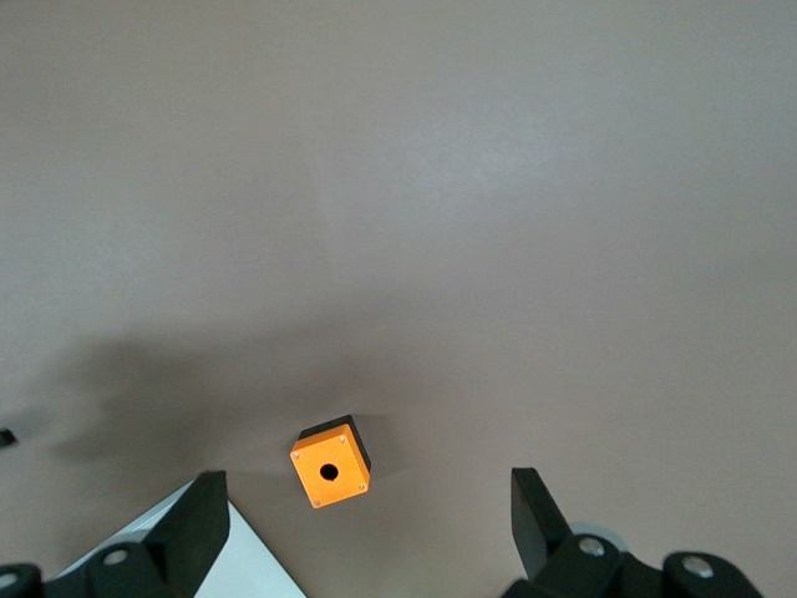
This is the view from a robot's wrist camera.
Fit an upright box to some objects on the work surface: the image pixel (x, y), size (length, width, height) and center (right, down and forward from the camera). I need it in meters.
1. orange and black box: [331, 462], [0.085, 0.080, 0.063], [-0.078, 0.195, 0.599] m

